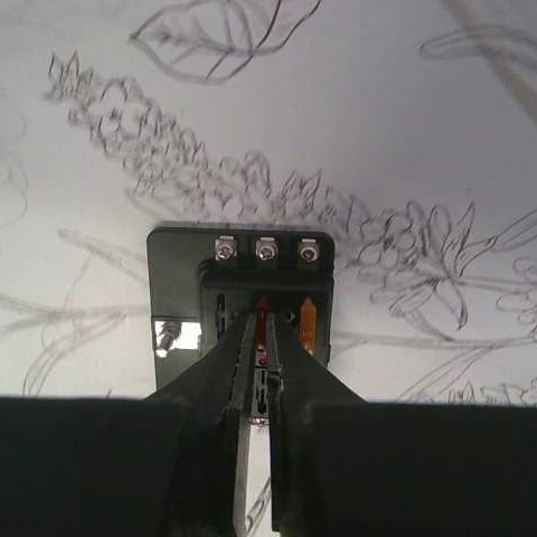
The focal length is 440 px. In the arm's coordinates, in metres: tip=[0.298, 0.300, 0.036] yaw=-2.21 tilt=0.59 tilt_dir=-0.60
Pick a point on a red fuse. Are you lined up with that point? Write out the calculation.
Red fuse: pixel (263, 304)
Going straight down, the gripper lands at: (250, 313)
Error right in the picture ≈ 0.005 m
Error up in the picture ≈ 0.002 m
Picture right, in the arm's axes = (cos(yaw), sin(yaw)) = (cos(-2.21), sin(-2.21)) = (-0.597, -0.803)
Picture up, in the arm's axes = (-sin(yaw), cos(yaw)) = (0.803, -0.597)
Move = error right · picture right + error up · picture up = 0.005 · (-0.597, -0.803) + 0.002 · (0.803, -0.597) = (-0.001, -0.005) m
Goal = tip + move = (0.298, 0.300) + (-0.001, -0.005) = (0.297, 0.295) m
Length of the move = √((-0.001)² + (-0.005)²) = 0.005 m
Lined up (within 0.02 m)? 0.005 < 0.02, so yes
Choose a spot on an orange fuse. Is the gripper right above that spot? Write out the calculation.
Orange fuse: pixel (309, 316)
Going straight down, the gripper lands at: (250, 313)
Error right in the picture ≈ 0.021 m
Error up in the picture ≈ 0.000 m
Picture right, in the arm's axes = (cos(yaw), sin(yaw)) = (cos(-2.21), sin(-2.21)) = (-0.597, -0.803)
Picture up, in the arm's axes = (-sin(yaw), cos(yaw)) = (0.803, -0.597)
Move = error right · picture right + error up · picture up = 0.021 · (-0.597, -0.803) + 0.000 · (0.803, -0.597) = (-0.013, -0.017) m
Goal = tip + move = (0.298, 0.300) + (-0.013, -0.017) = (0.285, 0.283) m
Length of the move = √((-0.013)² + (-0.017)²) = 0.021 m
Lined up (within 0.02 m)? 0.021 ≥ 0.02, so no
